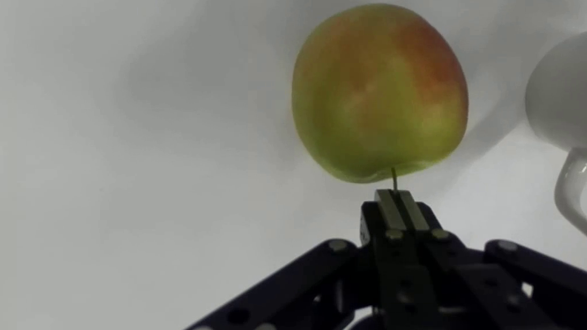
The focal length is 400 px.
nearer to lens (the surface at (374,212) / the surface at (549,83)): The surface at (374,212).
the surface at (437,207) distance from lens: 218 mm.
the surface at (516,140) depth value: 214 mm.
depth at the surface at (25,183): 187 mm.
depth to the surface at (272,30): 183 mm.
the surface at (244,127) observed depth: 193 mm.
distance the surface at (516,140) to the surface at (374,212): 122 mm.
